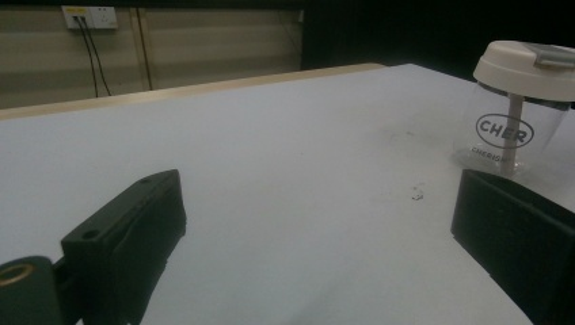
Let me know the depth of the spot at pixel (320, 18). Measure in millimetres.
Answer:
Seen from the camera, the spot at pixel (320, 18) lies at a depth of 1405 millimetres.
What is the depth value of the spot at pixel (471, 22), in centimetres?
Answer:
Seen from the camera, the spot at pixel (471, 22) lies at a depth of 74.6 centimetres.
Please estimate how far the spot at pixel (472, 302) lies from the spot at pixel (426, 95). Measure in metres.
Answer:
distance from the spot at pixel (472, 302) to the spot at pixel (426, 95) is roughly 0.388 metres
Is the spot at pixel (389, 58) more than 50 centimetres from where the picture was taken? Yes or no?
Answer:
Yes.
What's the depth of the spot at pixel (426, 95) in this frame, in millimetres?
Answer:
From where the picture was taken, the spot at pixel (426, 95) is about 485 millimetres away.
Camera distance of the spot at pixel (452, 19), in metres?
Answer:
Looking through the camera, the spot at pixel (452, 19) is about 0.788 metres away.
